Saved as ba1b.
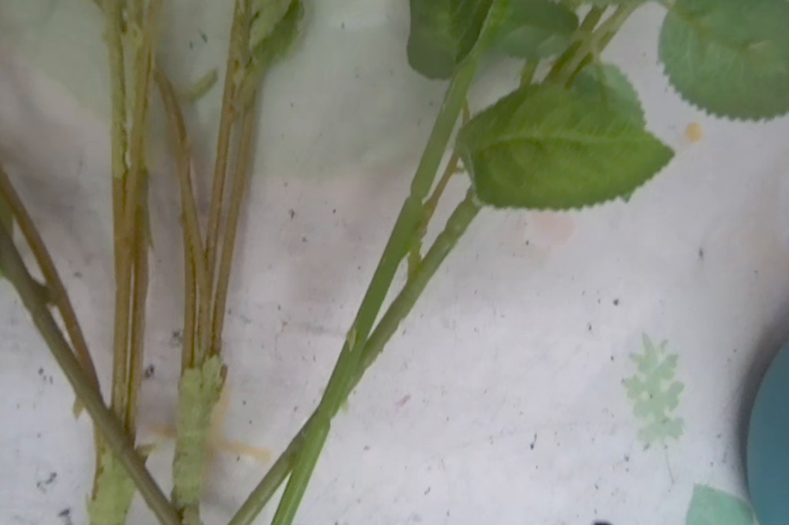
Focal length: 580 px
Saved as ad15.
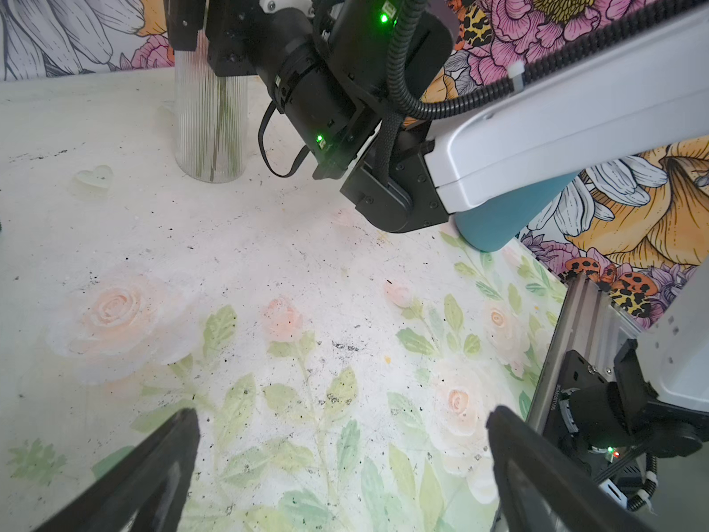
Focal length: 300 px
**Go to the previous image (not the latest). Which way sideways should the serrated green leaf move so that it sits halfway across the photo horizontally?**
left

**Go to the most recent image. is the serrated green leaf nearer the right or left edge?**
left

